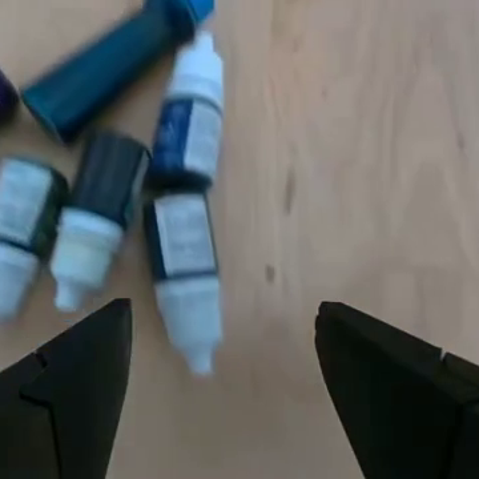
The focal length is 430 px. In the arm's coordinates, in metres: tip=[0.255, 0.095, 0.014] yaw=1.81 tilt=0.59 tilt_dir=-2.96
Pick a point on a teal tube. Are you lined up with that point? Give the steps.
Teal tube: pixel (112, 56)
Where the gripper would land: (219, 315)
Offset right in the picture: about -0.031 m
Offset up in the picture: about 0.075 m
Picture right, in the arm's axes = (cos(yaw), sin(yaw)) = (cos(1.81), sin(1.81)) = (-0.237, 0.972)
Picture up, in the arm's axes = (-sin(yaw), cos(yaw)) = (-0.972, -0.237)
Move = offset right * picture right + offset up * picture up = -0.031 * (-0.237, 0.972) + 0.075 * (-0.972, -0.237) = (-0.066, -0.048) m
Target = tip + move = (0.255, 0.095) + (-0.066, -0.048) = (0.189, 0.047) m
Distance to move = sqrt((-0.066)^2 + (-0.048)^2) = 0.082 m
Lined up (within 0.02 m)? 0.082 >= 0.02, so no
